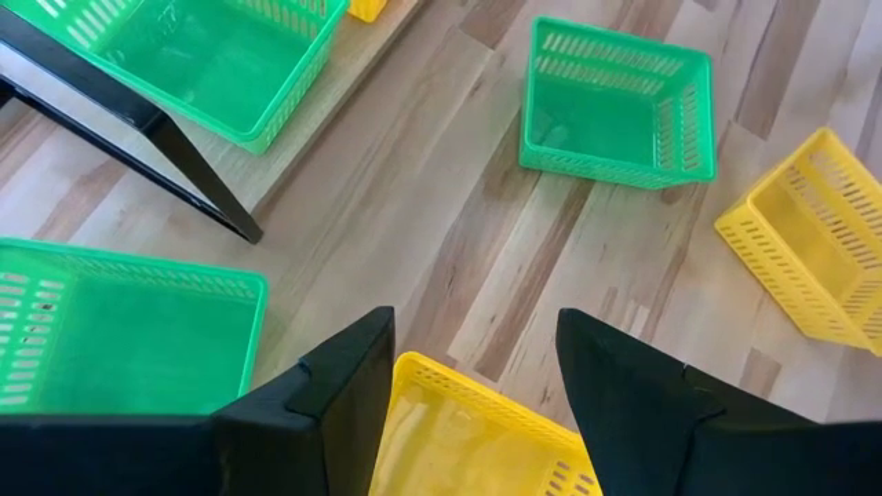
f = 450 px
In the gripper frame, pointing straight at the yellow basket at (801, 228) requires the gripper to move down.
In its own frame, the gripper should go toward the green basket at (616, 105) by 143 millimeters to the right and 43 millimeters up.
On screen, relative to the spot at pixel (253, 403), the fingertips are higher.
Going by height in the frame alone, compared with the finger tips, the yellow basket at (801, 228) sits higher.
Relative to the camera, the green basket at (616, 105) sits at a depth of 398 millimeters.
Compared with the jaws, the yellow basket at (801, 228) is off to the right.
